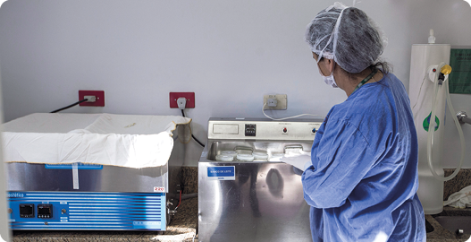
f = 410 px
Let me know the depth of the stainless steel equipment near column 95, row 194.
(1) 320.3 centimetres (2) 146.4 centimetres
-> (2)
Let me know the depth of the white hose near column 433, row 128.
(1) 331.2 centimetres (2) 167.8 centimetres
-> (2)
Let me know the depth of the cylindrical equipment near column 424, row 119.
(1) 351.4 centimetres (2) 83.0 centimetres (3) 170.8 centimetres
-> (3)
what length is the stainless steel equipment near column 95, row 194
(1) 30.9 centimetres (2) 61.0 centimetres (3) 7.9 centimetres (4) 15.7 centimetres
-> (2)
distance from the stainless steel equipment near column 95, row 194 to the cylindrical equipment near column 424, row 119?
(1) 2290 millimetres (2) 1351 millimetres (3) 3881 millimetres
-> (2)
